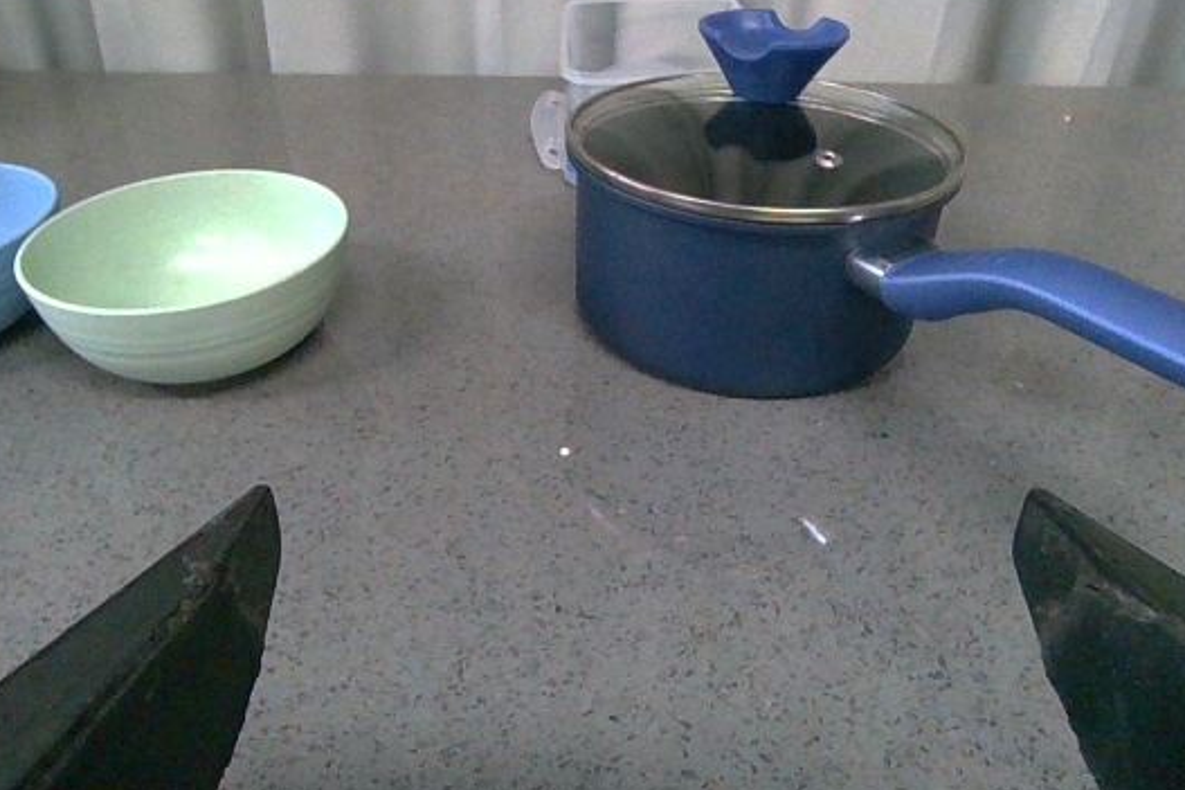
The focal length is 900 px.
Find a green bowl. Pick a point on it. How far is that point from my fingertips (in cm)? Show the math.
Where the fingertips would meet: at (626, 511), depth ≈ 10.0 cm
Green bowl: at (192, 275), depth ≈ 44.3 cm
Forward = object depth − fingertip depth = 44.3 − 10.0 = 34.3 cm
Right of the fingertips ≈ -18.8 cm
Down from the fingertips ≈ -4.0 cm
Total distance = √(forward² + right² + down²) = √(34.3² + (-18.8)² + (-4.0)²) = 39.3 cm
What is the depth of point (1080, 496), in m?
0.327
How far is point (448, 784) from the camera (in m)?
0.234
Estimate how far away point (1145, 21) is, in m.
0.771
